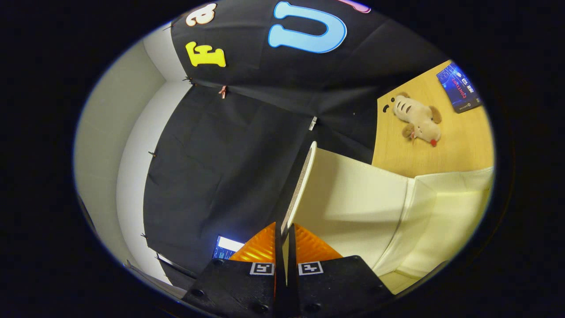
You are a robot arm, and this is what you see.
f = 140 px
Measured from the camera, the lit screen located at <227, 247> is sixty-three centimetres away.
Measured from the camera, the surface at <383, 153> is forty-nine centimetres away.
Measured from the camera, the surface at <163, 174> is seventy-seven centimetres away.
